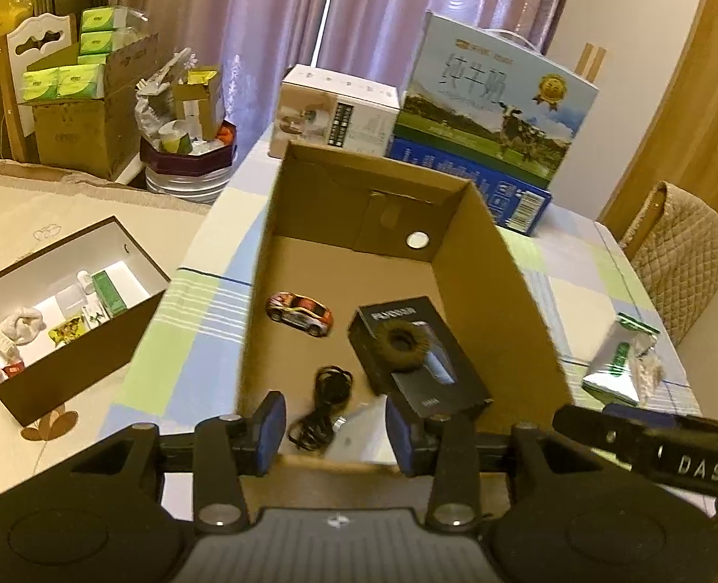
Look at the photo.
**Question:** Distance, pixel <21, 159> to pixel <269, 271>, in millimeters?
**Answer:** 1152

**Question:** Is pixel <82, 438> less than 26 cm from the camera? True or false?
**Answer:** false

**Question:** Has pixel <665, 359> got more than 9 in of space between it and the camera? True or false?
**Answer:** true

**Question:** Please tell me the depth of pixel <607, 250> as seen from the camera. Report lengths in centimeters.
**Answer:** 74.0

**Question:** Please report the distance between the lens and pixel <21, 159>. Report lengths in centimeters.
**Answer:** 88.4

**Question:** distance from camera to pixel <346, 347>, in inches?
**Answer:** 15.0

